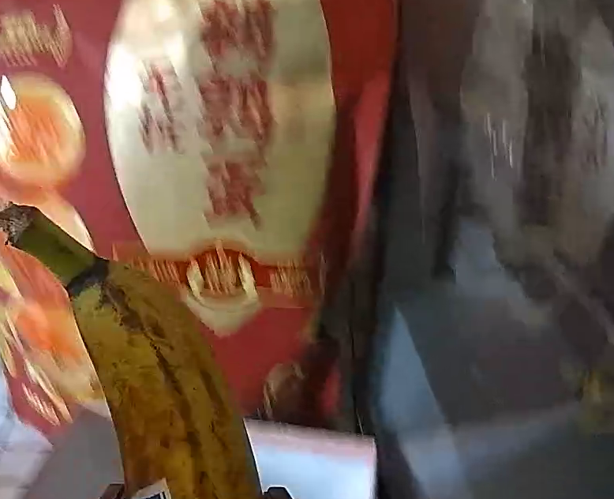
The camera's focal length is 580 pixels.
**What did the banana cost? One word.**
Unknown

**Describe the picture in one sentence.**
A blurry close-up shows a yellow banana with brown marks in front of a red package with a pale oval label and red characters, with a dark, glossy surface to the right.

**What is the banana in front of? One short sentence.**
The banana is in front of a red package with a pale oval label.

**What's the depth to the point at [110, 316] (centimetres)?**
12.1

